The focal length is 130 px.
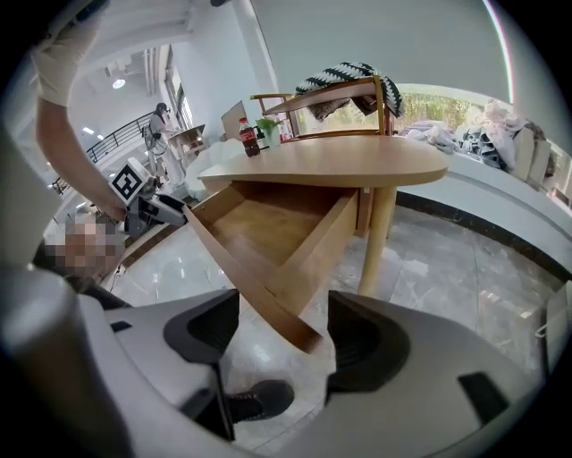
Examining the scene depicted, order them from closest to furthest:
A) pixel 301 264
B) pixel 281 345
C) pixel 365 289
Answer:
pixel 301 264 → pixel 365 289 → pixel 281 345

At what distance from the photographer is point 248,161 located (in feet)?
1.40

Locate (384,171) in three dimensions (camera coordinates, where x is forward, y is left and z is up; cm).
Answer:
(12.9, -11.8, 6.5)

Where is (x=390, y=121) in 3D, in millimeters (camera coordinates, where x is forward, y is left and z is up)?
(544, -628, 624)

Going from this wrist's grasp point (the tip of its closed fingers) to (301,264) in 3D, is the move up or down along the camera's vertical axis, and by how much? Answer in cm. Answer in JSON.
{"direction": "up", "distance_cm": 2.2}

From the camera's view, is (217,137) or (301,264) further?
(217,137)

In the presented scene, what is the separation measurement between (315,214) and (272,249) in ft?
0.38

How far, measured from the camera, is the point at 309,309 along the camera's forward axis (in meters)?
0.44

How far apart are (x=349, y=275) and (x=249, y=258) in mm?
450

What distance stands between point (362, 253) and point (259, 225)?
0.51 meters

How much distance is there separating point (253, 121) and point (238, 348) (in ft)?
5.79

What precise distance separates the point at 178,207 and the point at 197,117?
315.8 centimetres

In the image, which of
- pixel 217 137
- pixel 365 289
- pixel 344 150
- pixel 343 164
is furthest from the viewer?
pixel 217 137

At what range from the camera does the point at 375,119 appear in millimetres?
722

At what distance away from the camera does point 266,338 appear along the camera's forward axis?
391 mm

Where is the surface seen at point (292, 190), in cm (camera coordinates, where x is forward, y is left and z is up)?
(37.9, -2.7, 10.5)

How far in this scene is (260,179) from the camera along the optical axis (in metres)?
0.24

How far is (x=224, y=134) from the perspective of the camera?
1.70 meters

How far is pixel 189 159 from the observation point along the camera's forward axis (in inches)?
72.20

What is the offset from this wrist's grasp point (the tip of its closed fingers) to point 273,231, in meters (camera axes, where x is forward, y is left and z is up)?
(0.162, 0.013, 0.045)

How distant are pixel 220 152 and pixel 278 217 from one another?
70.75 inches

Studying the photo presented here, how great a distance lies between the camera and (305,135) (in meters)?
0.91

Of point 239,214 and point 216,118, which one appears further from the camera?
point 216,118

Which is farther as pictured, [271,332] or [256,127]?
[256,127]

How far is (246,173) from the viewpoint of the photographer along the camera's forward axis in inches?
10.82

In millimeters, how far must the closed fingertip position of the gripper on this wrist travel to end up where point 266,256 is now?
119

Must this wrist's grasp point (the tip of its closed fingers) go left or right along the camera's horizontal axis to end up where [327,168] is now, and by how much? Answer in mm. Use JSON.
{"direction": "right", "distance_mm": 68}
